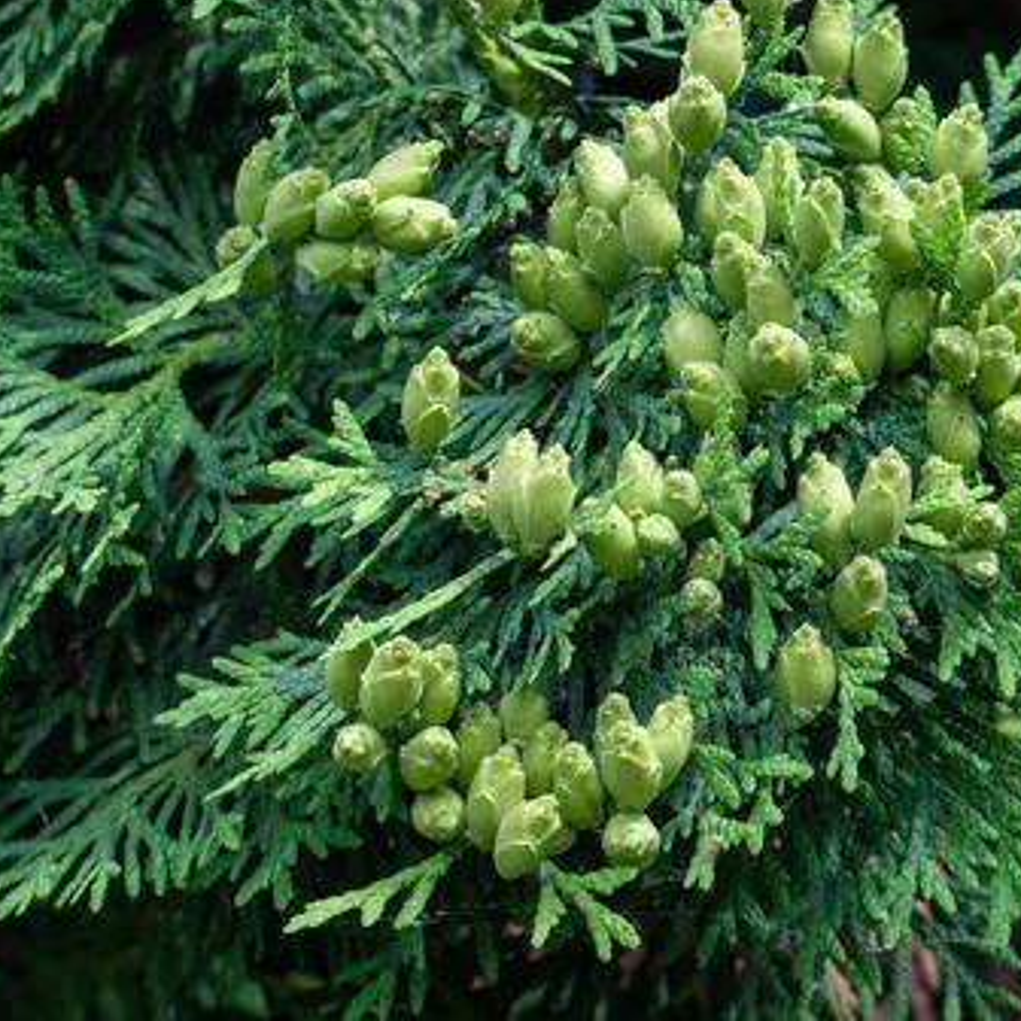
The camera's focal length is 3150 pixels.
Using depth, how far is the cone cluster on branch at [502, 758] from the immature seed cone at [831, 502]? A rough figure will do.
4 cm
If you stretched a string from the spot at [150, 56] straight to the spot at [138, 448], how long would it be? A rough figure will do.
6 cm
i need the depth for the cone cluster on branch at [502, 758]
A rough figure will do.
30 cm
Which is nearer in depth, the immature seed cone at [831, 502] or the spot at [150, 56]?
The immature seed cone at [831, 502]
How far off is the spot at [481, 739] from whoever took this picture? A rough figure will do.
31 cm
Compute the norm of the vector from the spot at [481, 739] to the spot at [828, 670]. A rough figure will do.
3 cm
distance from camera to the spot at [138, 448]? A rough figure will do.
33 cm
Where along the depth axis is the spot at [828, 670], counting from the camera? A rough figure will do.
30 cm
